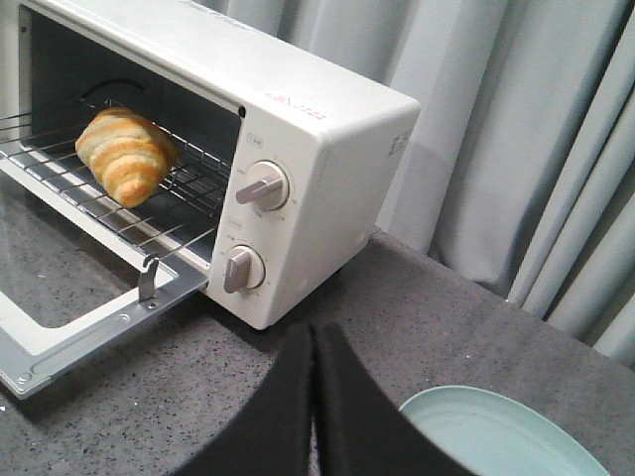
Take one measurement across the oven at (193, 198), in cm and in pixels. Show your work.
True size ≈ 33.2 cm
Edges: (37, 198), (383, 198)
Size in pixels = 383 − 37 = 346 px
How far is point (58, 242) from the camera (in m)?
0.462
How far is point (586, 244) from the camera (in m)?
0.564
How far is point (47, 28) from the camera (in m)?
0.470
